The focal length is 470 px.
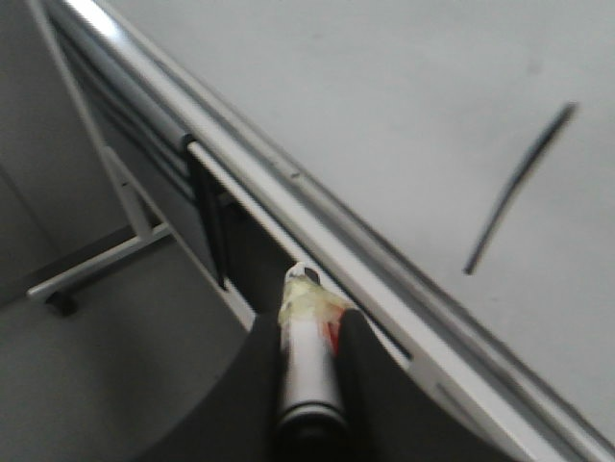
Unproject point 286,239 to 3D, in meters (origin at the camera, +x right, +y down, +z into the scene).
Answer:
(-0.020, 0.015, 0.384)

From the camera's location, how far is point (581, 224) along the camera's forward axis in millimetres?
154

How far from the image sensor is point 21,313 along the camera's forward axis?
1146 millimetres

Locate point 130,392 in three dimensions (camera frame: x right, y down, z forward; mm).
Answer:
(-391, 369, 1024)

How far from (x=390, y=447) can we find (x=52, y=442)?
110.9 cm

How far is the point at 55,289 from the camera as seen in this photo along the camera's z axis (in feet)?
3.778

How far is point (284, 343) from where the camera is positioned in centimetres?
10.4

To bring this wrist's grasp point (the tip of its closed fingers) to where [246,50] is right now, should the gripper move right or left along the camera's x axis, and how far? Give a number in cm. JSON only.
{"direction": "left", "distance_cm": 3.8}

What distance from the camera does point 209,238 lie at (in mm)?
589

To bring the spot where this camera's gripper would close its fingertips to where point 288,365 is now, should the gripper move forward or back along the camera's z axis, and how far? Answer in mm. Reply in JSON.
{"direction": "back", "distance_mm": 22}

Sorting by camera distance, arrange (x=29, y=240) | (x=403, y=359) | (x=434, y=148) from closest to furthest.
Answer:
(x=434, y=148) < (x=403, y=359) < (x=29, y=240)

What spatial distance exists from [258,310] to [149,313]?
2.048 ft

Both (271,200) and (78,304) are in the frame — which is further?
(78,304)

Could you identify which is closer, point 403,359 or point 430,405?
point 430,405

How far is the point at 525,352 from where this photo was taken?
0.207 m

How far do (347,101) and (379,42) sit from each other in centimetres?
3.9

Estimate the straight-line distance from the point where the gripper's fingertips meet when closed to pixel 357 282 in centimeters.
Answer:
18.4

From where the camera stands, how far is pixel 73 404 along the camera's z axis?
100.3 centimetres

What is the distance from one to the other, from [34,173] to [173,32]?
720 millimetres

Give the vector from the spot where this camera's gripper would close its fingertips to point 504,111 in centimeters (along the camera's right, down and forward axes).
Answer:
(6.3, -6.8, 3.9)

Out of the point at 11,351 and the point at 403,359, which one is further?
the point at 11,351

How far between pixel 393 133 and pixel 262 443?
0.162 m

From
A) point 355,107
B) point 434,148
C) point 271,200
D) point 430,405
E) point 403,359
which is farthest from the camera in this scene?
point 271,200

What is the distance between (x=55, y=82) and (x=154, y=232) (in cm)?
49.1

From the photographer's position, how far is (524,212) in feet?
0.557

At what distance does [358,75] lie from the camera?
0.204 metres

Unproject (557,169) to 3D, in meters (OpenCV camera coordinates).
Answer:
(0.078, -0.016, 0.151)
